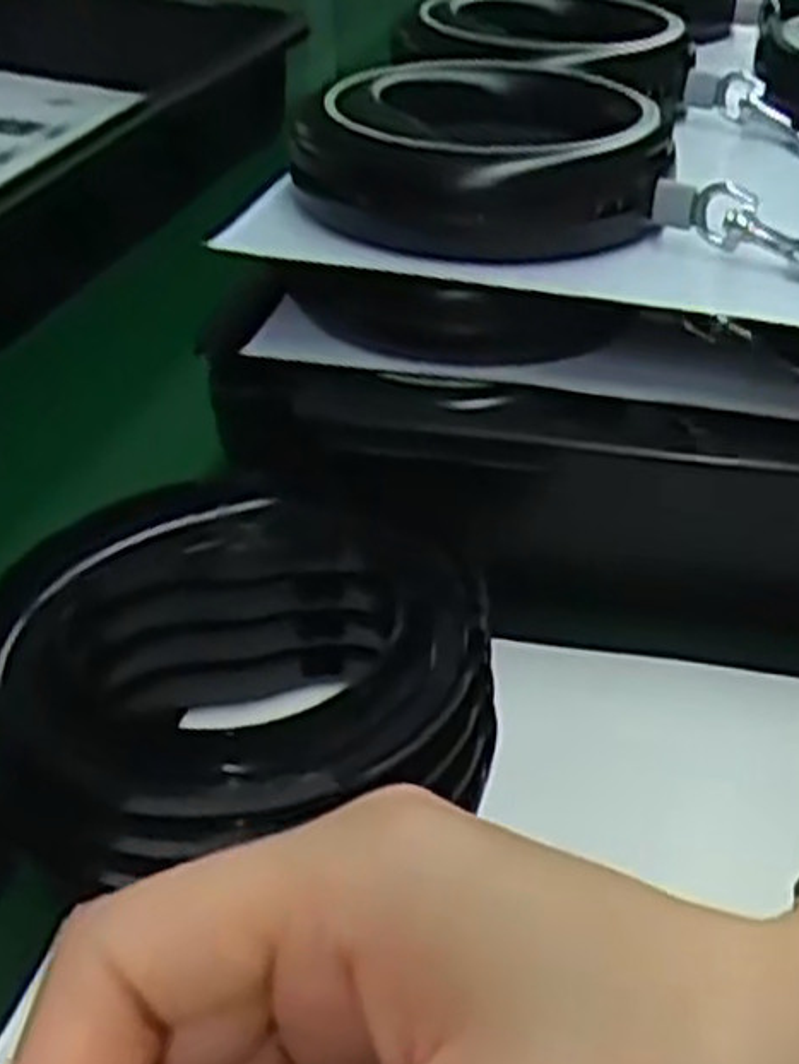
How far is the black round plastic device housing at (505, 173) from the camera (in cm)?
42.9
